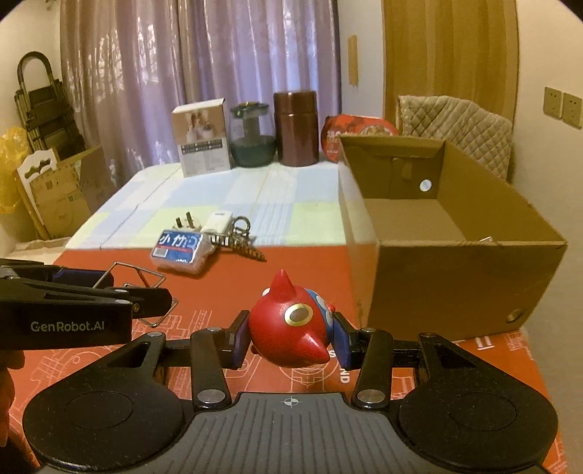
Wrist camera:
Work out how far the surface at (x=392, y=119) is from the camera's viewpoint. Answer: Around 67.7 cm.
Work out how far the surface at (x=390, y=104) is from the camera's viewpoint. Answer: Around 65.3 cm.
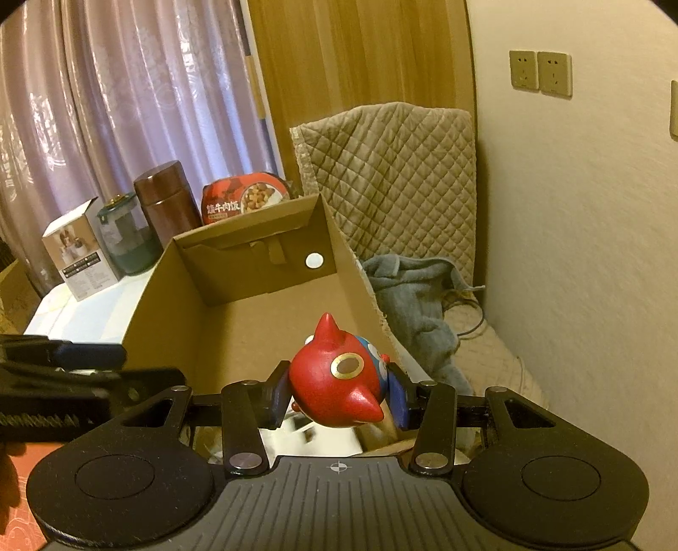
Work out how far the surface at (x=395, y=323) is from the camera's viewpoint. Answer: Around 70.8 cm.
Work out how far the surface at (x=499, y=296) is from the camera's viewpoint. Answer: Around 83.4 cm.
